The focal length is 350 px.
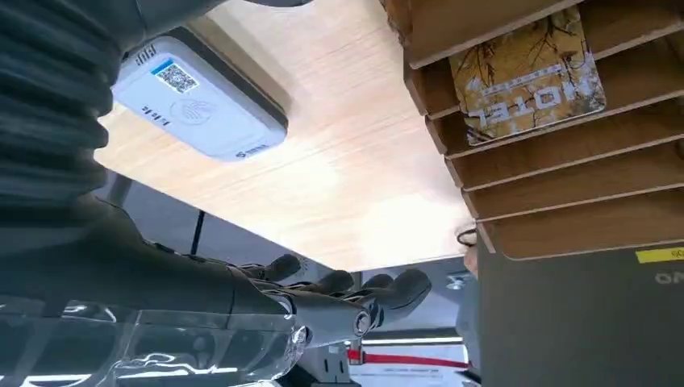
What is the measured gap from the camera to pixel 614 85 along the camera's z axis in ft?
0.514

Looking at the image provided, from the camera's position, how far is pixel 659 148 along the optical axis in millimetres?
175

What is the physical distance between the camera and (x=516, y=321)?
32.9 centimetres

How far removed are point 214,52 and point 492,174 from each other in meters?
0.191

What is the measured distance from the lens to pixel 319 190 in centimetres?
40.4

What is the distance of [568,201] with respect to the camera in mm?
190

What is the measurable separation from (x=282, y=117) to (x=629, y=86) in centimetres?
21.7

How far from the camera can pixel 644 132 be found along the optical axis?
16.3cm

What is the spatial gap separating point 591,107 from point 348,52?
146 mm

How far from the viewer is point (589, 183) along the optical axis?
0.187 meters

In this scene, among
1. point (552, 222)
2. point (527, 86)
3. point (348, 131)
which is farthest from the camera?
point (348, 131)

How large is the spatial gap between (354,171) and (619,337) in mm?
271

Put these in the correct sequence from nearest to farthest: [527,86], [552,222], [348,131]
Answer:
[527,86]
[552,222]
[348,131]

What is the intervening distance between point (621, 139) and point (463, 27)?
0.312 feet

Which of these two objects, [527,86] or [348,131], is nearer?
[527,86]

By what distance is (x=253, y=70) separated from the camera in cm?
24.4

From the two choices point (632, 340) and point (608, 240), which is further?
point (632, 340)

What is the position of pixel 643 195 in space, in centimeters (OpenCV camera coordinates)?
(16.7, 0.0, 19.2)

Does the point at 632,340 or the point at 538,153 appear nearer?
the point at 538,153

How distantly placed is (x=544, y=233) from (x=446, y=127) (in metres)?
0.093

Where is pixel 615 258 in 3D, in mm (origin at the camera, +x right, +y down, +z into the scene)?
(254, 58, 322)

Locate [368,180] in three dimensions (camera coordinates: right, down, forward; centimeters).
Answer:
(2.7, -1.8, 38.3)

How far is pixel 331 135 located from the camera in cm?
31.0
